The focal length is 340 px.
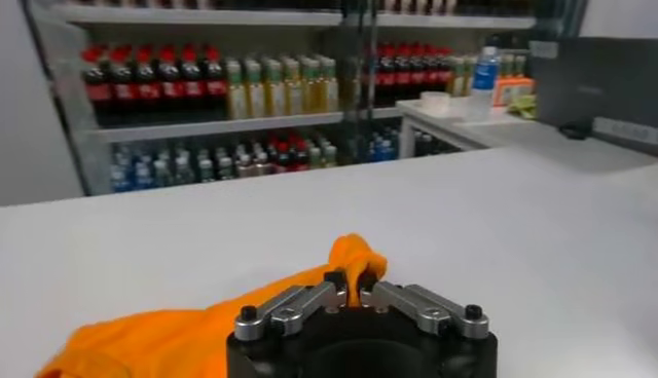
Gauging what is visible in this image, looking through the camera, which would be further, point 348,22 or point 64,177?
point 348,22

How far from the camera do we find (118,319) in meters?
0.295

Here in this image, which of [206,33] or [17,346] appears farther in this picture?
[206,33]

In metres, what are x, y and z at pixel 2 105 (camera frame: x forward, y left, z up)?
(0.996, 0.966, 0.263)

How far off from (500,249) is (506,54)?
60.39 inches

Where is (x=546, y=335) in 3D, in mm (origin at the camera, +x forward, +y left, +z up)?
(302, -195, -126)

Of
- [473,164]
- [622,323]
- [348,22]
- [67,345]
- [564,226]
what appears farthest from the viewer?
[348,22]

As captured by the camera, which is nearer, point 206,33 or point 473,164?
point 473,164

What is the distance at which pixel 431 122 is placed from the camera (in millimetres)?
1081

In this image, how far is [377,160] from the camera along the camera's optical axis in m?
1.524

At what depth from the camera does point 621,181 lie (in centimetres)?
61.5

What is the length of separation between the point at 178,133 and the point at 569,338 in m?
1.172

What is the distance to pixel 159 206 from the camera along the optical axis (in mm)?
500

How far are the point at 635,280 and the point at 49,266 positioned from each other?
650mm

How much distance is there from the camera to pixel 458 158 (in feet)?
2.284

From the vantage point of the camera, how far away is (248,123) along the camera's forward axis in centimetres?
122.2

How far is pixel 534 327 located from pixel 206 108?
1.174 metres

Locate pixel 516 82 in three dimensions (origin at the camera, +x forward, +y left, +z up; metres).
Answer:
(1.189, -0.662, 0.394)

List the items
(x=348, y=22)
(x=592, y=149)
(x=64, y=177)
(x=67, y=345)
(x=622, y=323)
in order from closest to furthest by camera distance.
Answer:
(x=67, y=345) < (x=622, y=323) < (x=592, y=149) < (x=64, y=177) < (x=348, y=22)

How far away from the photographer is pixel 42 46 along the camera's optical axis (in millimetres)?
880

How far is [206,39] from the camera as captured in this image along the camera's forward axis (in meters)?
1.352

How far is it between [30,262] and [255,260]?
0.834ft

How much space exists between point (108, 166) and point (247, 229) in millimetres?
1092
